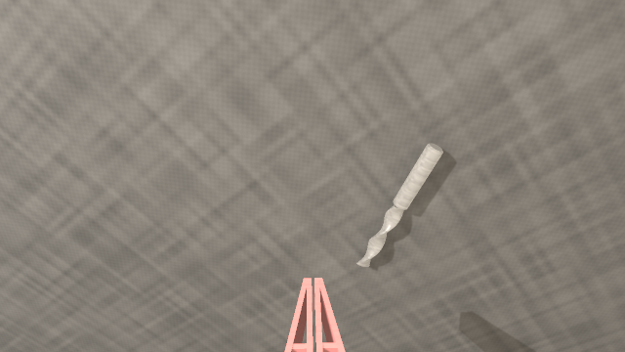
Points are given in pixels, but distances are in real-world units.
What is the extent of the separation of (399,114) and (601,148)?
0.084 metres

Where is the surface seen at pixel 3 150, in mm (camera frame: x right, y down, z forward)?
(-142, -12, 175)

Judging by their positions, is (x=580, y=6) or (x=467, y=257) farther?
(x=467, y=257)

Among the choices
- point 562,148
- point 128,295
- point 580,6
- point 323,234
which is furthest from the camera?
point 128,295

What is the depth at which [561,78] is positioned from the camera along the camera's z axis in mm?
143

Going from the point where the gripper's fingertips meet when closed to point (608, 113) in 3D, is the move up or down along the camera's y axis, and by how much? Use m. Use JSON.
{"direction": "up", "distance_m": 0.064}

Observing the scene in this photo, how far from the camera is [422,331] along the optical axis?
221 mm

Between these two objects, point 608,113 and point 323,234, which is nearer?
point 608,113

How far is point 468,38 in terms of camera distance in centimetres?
13.8

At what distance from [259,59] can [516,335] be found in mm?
205

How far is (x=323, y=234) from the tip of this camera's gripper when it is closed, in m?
0.059

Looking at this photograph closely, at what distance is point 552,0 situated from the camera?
130mm

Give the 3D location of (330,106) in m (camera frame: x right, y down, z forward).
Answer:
(0.007, -0.028, 0.155)

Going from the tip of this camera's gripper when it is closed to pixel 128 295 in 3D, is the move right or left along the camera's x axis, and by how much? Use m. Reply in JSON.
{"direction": "left", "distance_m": 0.107}

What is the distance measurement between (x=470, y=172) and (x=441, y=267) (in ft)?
0.184

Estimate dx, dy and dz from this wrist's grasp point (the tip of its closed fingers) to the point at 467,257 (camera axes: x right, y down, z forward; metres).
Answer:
(0.077, 0.001, 0.060)

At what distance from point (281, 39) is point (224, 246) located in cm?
10.8

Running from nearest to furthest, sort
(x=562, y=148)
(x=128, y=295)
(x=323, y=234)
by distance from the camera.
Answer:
(x=562, y=148), (x=323, y=234), (x=128, y=295)

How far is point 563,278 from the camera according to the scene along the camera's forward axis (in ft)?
0.634

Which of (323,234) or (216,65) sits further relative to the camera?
(323,234)

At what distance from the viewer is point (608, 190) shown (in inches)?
6.54

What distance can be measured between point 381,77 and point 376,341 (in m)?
0.159

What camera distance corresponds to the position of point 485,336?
21.9cm

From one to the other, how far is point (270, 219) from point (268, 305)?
0.202ft

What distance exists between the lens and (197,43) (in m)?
0.145

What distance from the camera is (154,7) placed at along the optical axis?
14.0 cm

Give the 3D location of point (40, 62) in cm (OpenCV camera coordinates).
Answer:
(-10.9, -4.6, 15.3)
